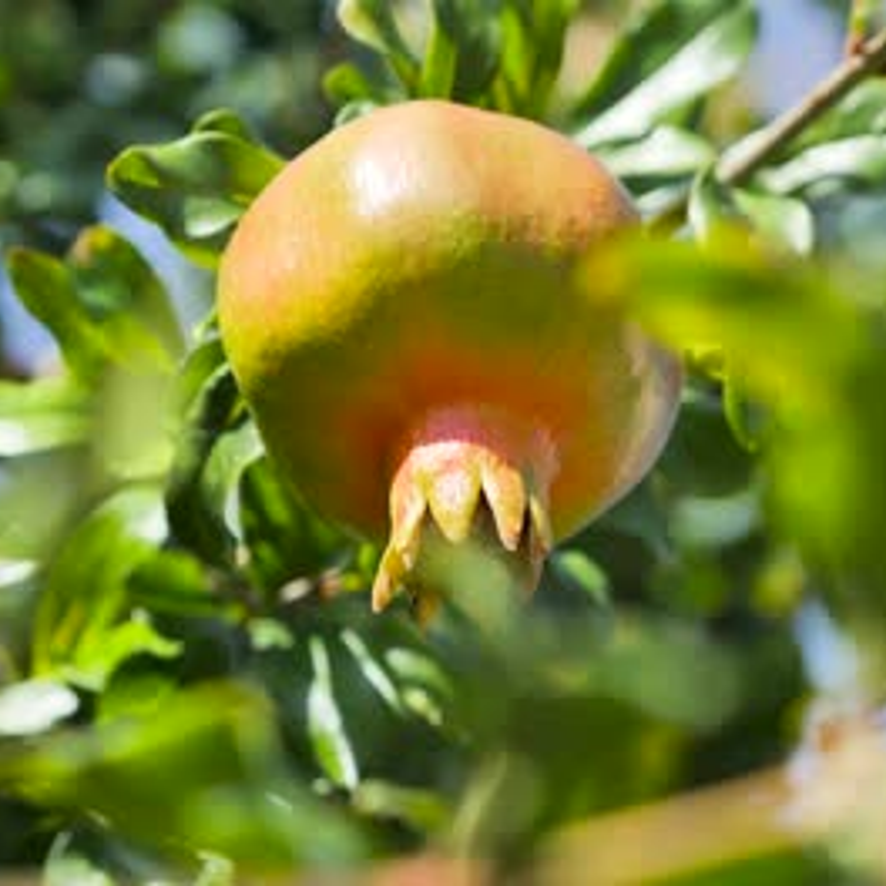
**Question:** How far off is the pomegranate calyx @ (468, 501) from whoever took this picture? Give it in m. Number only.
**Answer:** 0.61

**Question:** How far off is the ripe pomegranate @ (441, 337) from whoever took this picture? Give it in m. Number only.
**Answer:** 0.59

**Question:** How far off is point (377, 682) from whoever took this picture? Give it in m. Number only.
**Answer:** 0.70

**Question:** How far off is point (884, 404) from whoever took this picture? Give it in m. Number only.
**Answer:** 0.41

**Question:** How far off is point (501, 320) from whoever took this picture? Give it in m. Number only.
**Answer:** 0.59

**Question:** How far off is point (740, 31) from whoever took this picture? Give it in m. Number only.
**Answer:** 0.76

